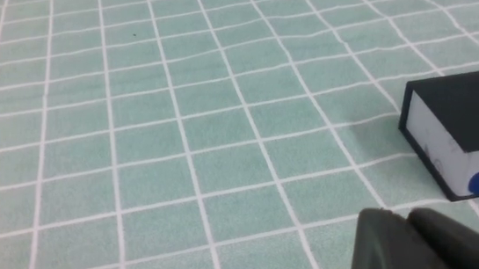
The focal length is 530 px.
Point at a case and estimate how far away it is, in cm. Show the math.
Pixel: (443, 130)
Edges: (439, 76), (439, 184)
Size in the image = 184 - 76 = 108 px
Real size ≈ 6.3 cm
Distance = focal length * real size / size in the image = 530 * 6.3 / 108 = 30.9 cm
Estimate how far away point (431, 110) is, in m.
0.297
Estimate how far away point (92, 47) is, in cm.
46.2
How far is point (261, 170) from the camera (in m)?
0.325
